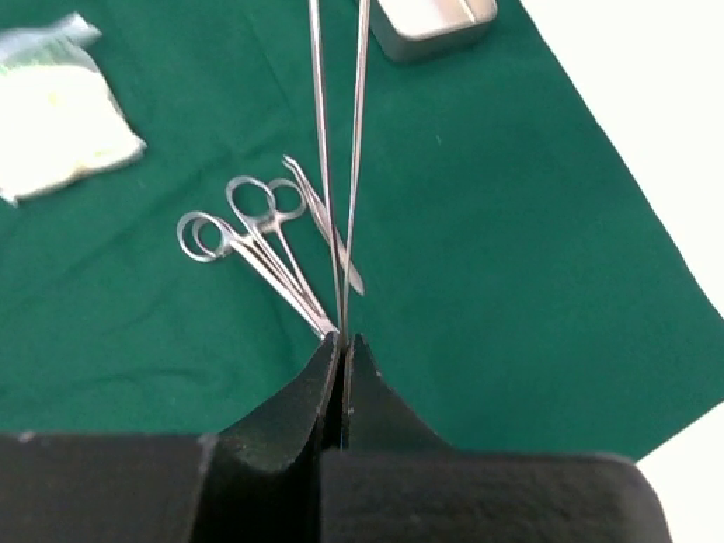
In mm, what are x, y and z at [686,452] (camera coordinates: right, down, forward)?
(221, 123, 365)

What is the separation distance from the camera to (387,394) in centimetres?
9.8

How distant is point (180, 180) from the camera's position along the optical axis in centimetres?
35.4

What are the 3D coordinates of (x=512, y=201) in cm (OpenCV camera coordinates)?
(10.8, -5.0, 39.4)

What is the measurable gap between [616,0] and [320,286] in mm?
368

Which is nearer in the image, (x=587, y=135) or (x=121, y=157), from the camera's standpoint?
(x=121, y=157)

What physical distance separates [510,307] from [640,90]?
22.9cm

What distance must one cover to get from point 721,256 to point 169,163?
0.410 meters

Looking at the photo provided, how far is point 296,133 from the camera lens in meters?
0.378

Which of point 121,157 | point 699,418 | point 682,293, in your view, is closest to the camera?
point 121,157

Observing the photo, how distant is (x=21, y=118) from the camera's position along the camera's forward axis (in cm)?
32.8

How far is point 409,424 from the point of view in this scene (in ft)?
0.278

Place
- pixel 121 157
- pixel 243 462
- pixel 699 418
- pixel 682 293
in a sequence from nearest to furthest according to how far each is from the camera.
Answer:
pixel 243 462 → pixel 121 157 → pixel 699 418 → pixel 682 293

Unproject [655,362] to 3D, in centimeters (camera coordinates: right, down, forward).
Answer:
(20.6, 6.4, 37.9)

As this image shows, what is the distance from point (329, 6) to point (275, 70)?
0.072m

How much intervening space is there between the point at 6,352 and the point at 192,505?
0.335 metres

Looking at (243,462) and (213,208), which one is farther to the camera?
(213,208)

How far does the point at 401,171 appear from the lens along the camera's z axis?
1.262 ft

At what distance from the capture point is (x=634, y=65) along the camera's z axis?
45.4 centimetres

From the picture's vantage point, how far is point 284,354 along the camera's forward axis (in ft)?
1.100

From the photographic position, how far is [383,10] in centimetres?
38.9

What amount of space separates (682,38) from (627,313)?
26.5cm

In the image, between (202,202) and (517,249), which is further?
(517,249)
